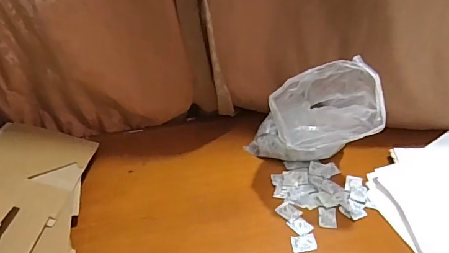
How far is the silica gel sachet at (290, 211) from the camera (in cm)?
69.6
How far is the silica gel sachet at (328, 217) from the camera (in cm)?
68.4
